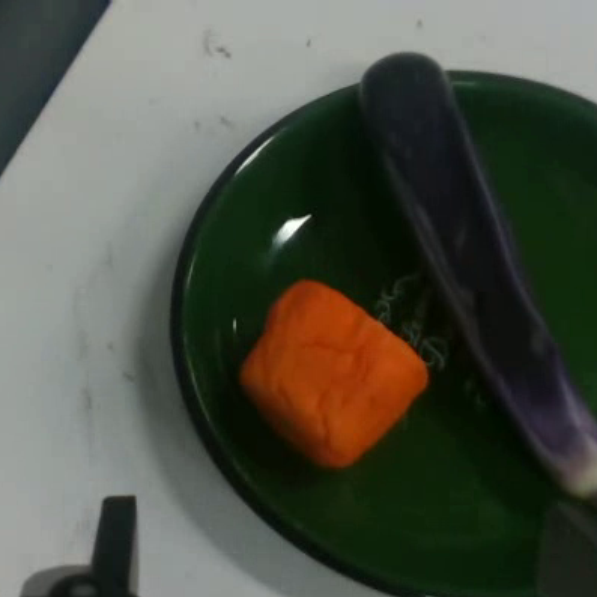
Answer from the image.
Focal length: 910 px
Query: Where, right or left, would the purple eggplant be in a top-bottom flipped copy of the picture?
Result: right
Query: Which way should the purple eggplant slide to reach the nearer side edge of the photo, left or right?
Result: right
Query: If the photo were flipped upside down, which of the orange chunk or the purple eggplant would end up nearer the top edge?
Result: the orange chunk
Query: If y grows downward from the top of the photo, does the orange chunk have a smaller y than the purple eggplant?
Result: no
